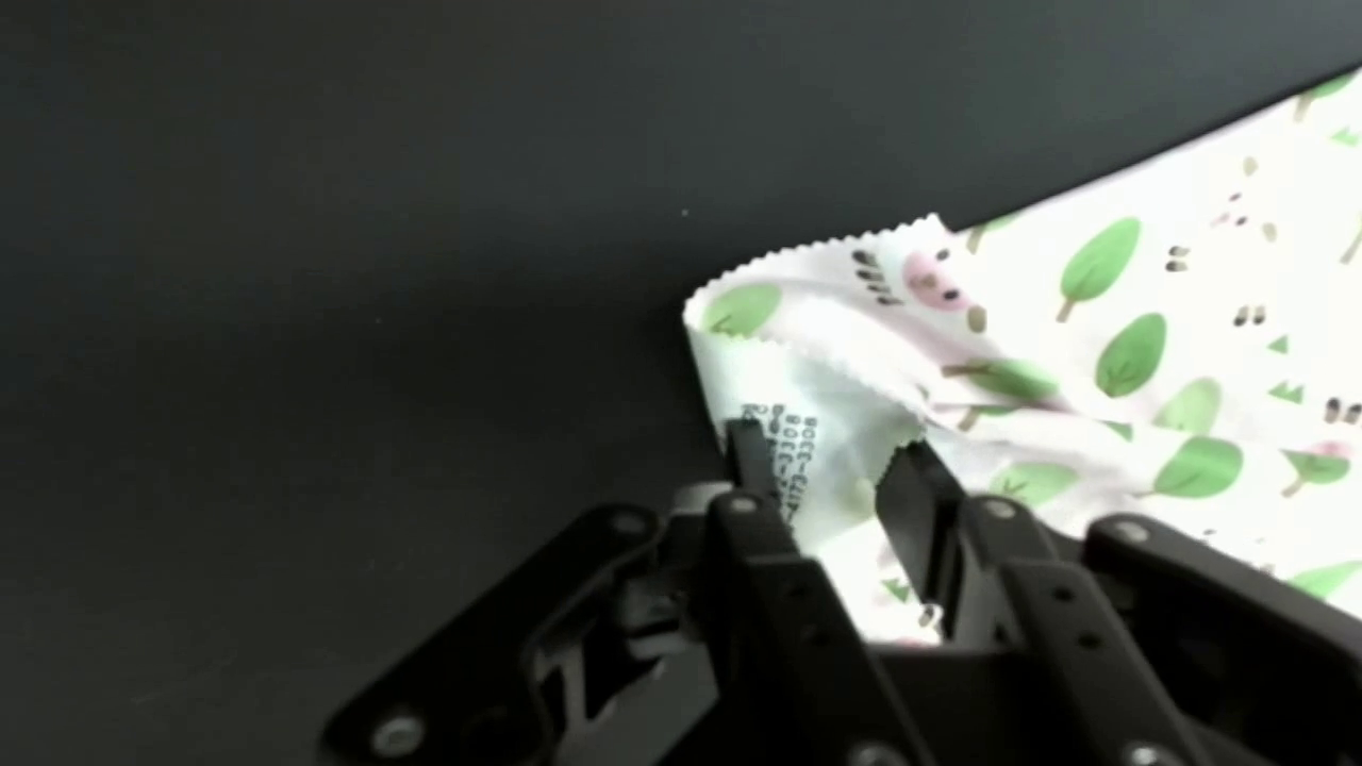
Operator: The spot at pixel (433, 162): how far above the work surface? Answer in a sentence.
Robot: It's 0.0 cm up.
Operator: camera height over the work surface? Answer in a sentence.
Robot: It's 16.2 cm up.
